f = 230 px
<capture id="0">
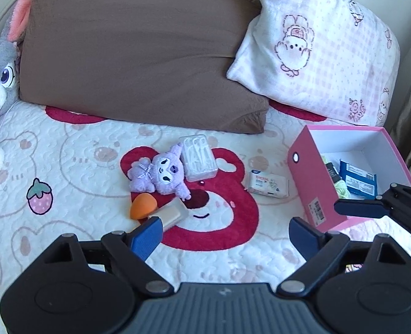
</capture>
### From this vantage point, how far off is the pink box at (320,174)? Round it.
about 38 cm

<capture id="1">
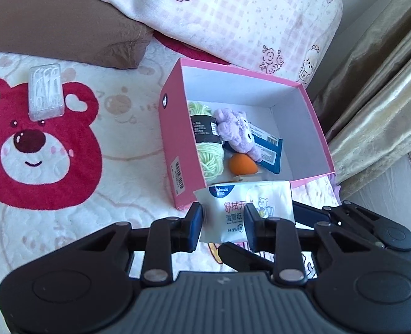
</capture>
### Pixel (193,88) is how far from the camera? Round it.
about 39 cm

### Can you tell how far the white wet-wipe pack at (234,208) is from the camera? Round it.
about 15 cm

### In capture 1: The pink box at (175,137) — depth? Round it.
about 32 cm

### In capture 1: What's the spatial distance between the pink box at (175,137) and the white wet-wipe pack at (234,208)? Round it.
about 19 cm

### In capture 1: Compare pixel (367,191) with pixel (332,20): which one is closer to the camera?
pixel (332,20)

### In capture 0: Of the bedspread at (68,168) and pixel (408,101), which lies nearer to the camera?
the bedspread at (68,168)

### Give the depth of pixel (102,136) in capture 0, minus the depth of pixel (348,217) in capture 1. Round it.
28 cm

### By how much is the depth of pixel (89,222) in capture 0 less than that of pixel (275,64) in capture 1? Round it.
17 cm

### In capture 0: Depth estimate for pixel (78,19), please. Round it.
about 34 cm

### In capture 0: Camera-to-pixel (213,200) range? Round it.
about 42 cm

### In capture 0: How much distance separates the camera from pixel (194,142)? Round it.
about 45 cm

